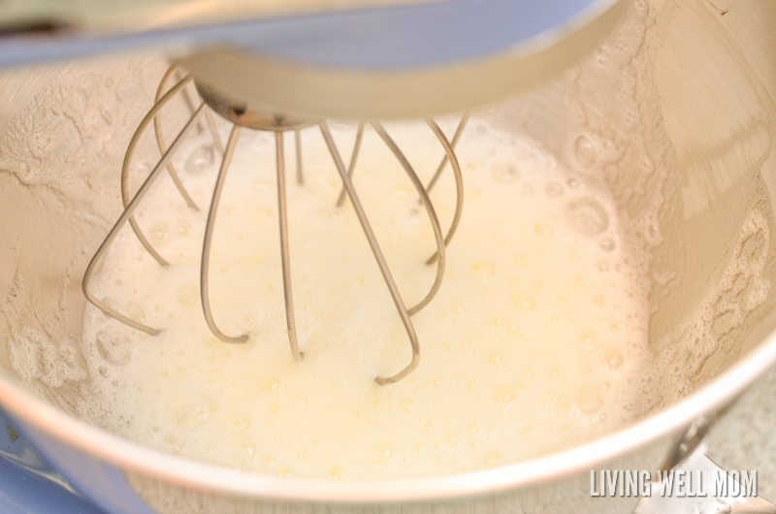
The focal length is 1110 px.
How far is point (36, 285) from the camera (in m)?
0.358
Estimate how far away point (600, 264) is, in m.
0.408
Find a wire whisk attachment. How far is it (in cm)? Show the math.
Location: (228, 149)
Opposite edges: (123, 167), (452, 237)
Apparent span = √((452 − 123)² + (237 − 167)²) = 336 px
Real span ≈ 10.0 cm
Depth = focal length × real span ÷ apparent span = 1110 × 10.0 ÷ 336 = 33.0 cm
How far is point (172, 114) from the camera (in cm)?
42.8
